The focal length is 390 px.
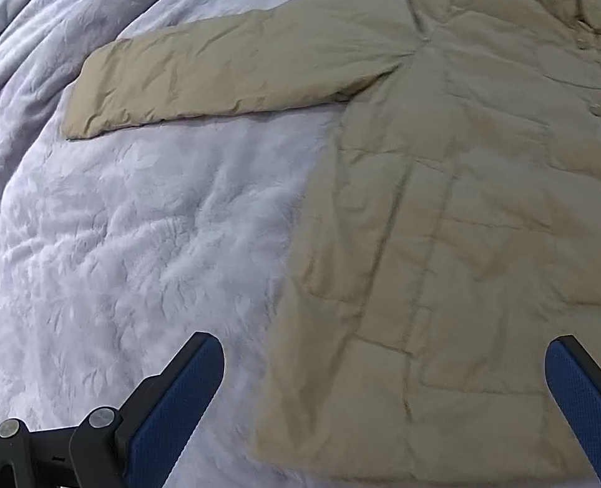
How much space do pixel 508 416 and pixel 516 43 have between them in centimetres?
35.8

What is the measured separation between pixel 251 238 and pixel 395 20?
0.263 m

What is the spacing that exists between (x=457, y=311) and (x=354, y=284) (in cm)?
7.6

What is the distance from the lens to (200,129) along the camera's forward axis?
0.377 m

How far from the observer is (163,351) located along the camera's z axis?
0.317 meters

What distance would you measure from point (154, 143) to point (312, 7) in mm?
228

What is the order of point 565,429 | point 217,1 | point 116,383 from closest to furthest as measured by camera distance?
point 565,429 → point 116,383 → point 217,1

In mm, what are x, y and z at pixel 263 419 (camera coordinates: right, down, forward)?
(-30, 119, 244)

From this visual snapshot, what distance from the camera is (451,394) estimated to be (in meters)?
0.235

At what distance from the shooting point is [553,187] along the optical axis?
0.268 meters

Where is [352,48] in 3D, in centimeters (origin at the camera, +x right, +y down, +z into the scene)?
(4.5, -19.3, 34.5)

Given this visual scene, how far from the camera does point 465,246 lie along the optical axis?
0.879 ft

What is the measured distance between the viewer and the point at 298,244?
0.291 m

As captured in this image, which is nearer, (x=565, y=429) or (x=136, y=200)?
(x=565, y=429)

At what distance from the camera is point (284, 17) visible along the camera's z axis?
15.17 inches

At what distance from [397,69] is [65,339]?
1.380 feet

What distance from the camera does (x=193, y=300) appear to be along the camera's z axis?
32.5 cm

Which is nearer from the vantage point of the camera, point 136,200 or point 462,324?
point 462,324

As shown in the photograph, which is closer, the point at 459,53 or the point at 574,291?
the point at 574,291

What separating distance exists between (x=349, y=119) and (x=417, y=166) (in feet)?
0.249

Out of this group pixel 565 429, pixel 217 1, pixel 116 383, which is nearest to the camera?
pixel 565 429

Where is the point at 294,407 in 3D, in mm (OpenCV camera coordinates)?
(-8, 109, 245)

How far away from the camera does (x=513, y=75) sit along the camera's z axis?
1.011 ft
